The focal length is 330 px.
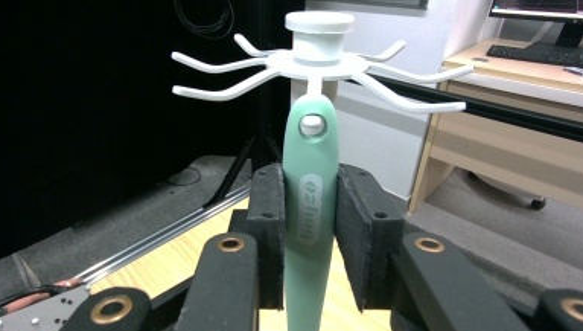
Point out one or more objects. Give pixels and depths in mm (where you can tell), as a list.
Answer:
- hook ring (317, 60)
- green handle (309, 224): 112 mm
- keyboard (545, 55): 1293 mm

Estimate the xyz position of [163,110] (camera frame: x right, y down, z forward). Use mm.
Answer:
(-620, -266, 1587)

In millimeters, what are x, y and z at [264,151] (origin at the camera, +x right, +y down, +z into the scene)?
(-144, -71, 1736)

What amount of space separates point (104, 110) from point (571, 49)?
1.929 m

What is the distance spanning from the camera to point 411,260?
2.57 inches

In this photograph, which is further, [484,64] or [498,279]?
[498,279]

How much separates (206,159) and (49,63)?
107.4cm

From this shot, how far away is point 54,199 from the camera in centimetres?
132.2

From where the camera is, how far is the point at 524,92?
1.142 m

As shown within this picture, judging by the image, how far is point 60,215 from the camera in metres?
1.368

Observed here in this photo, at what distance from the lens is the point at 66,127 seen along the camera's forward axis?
1256 millimetres

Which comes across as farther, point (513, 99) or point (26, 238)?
point (26, 238)

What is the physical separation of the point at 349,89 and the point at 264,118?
0.440 m

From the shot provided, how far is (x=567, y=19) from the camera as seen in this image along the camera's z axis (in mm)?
1297

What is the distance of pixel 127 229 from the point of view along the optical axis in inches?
60.93

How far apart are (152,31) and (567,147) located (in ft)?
5.365

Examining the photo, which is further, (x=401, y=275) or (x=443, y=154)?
(x=443, y=154)

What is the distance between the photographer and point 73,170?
1346 millimetres
